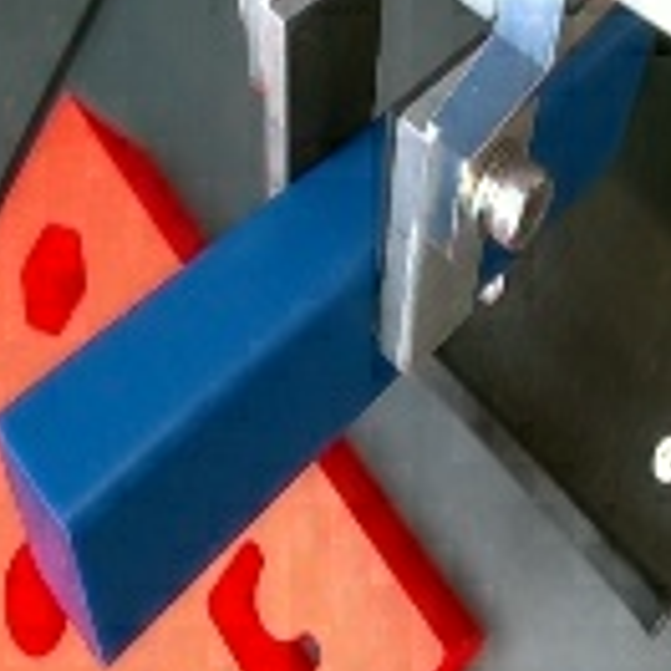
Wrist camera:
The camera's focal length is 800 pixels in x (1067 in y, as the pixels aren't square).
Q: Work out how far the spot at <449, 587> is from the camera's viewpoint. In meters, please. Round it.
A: 0.29 meters.
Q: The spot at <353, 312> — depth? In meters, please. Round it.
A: 0.15 meters.
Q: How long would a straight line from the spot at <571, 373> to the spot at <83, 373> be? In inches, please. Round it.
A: 8 inches.
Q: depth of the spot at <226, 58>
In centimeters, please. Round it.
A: 36 centimeters.
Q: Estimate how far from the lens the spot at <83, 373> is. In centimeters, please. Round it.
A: 13 centimeters.
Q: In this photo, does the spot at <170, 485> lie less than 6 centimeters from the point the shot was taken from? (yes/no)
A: No.
